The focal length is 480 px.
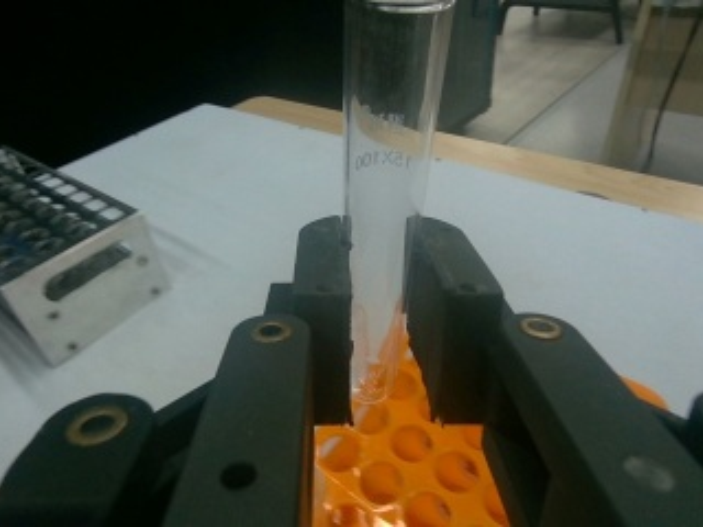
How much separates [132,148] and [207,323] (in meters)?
0.367

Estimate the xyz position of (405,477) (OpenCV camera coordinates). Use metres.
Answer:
(0.022, 0.089, 0.199)

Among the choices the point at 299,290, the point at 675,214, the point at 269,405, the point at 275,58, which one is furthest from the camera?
the point at 275,58

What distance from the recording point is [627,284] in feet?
1.135

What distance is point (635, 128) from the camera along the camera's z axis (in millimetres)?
1457

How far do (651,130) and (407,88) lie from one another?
1666 millimetres

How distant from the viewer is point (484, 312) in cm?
7.7

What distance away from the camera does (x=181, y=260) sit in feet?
1.356

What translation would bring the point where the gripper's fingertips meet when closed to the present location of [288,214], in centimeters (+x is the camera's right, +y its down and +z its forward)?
(-6.7, -5.4, 34.6)

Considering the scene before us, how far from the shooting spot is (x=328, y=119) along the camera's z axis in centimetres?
67.5

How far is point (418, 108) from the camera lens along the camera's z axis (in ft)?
0.233

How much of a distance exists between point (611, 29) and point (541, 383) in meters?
3.987

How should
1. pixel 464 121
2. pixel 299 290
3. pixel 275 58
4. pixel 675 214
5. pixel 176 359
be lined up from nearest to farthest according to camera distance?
1. pixel 299 290
2. pixel 176 359
3. pixel 675 214
4. pixel 275 58
5. pixel 464 121

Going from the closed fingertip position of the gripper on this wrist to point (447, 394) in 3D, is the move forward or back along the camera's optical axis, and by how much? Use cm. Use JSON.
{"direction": "back", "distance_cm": 3.1}

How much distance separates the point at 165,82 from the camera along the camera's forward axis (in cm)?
100.7

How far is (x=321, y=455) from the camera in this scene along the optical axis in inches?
8.27

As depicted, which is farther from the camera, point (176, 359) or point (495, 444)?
point (176, 359)

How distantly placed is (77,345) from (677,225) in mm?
474

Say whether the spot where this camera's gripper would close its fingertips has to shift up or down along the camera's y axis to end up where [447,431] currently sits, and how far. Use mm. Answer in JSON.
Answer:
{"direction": "down", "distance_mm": 68}

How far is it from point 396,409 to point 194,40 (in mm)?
1037

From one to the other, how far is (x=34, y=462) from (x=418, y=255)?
66mm

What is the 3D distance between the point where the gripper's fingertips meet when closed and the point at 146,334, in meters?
0.284

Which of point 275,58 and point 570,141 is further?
point 570,141

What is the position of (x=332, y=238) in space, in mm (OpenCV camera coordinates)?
(-4, -5, 95)

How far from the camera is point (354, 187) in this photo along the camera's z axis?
0.266ft

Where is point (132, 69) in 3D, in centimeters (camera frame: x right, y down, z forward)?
(-43.7, -38.9, 94.1)

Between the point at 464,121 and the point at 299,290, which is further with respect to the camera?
the point at 464,121
